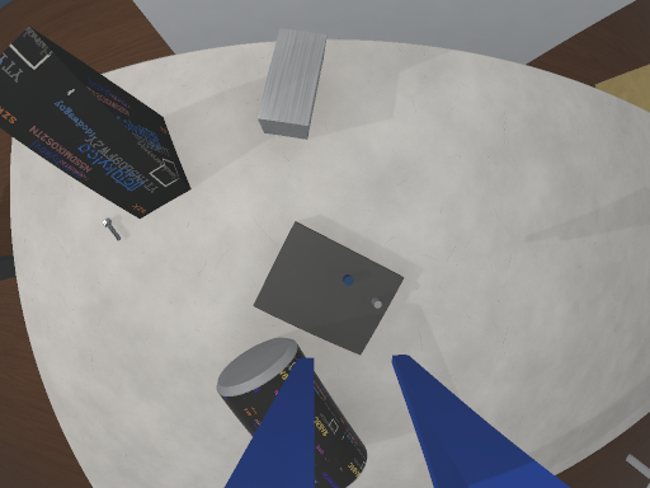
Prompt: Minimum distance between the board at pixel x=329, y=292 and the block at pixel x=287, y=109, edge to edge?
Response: about 6.1 cm

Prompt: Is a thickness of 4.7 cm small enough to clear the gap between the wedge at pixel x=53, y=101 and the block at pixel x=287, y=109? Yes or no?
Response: yes

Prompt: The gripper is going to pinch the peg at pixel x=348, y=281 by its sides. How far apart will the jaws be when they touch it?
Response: about 0.7 cm

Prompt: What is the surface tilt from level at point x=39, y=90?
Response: about 66°

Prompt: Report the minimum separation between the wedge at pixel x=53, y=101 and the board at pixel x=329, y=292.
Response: about 8.2 cm

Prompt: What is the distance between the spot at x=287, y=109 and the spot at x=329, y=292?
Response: about 12.8 cm

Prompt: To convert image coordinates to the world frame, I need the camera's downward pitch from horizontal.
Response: about 83°

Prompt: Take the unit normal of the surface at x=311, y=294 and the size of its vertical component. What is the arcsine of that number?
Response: about 90°

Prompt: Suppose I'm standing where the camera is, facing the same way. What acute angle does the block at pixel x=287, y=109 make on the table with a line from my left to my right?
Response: about 80°

